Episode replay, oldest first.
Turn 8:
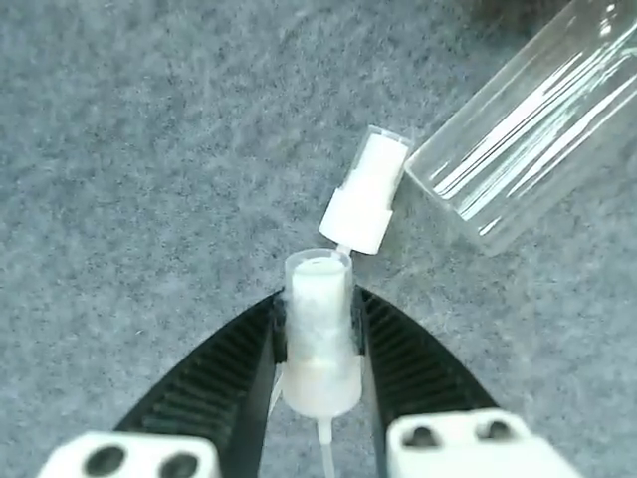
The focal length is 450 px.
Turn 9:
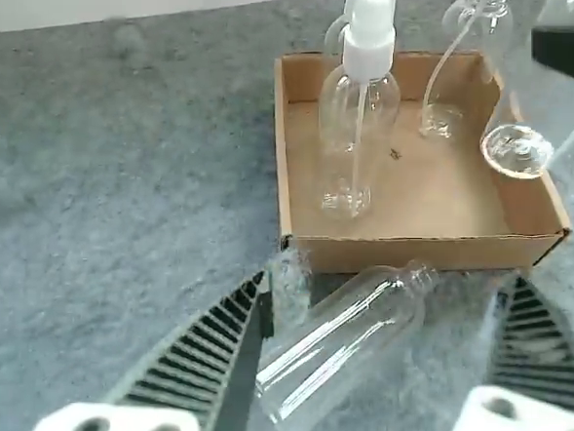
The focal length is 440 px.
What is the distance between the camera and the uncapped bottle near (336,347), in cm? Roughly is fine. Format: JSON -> {"estimate_cm": 23}
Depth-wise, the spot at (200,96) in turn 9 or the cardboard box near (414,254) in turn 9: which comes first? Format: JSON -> {"estimate": "cardboard box near (414,254) in turn 9"}
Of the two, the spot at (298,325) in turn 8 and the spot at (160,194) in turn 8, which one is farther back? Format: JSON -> {"estimate": "spot at (160,194) in turn 8"}
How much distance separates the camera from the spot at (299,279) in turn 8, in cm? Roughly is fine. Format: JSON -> {"estimate_cm": 13}
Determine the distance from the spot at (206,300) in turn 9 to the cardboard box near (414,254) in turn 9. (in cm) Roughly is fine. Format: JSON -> {"estimate_cm": 12}
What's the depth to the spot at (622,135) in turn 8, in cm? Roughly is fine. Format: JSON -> {"estimate_cm": 16}
